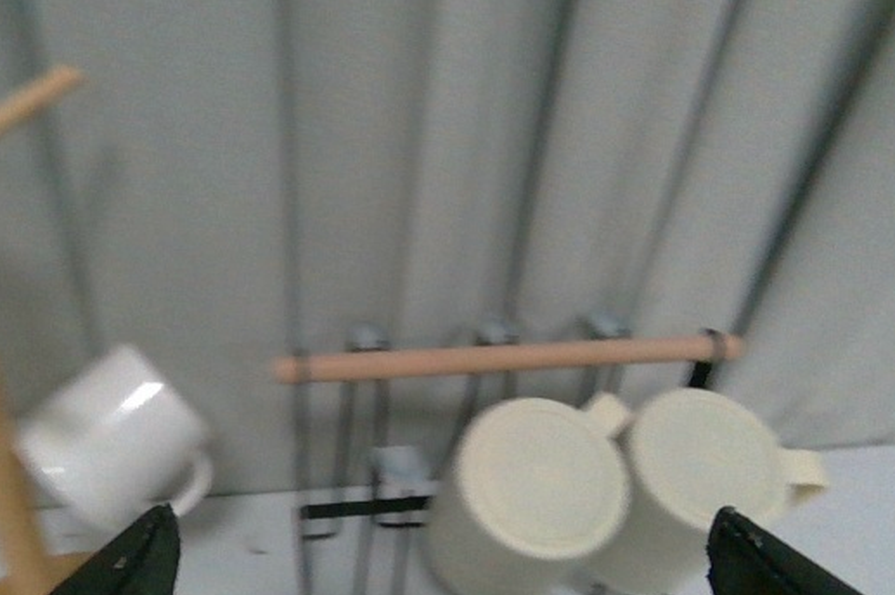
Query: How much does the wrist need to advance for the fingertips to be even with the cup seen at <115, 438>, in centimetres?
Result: 17.5 centimetres
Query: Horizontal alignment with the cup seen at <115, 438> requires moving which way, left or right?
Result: left
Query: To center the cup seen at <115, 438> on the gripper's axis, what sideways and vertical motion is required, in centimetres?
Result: 12.1 centimetres left / 11.3 centimetres down
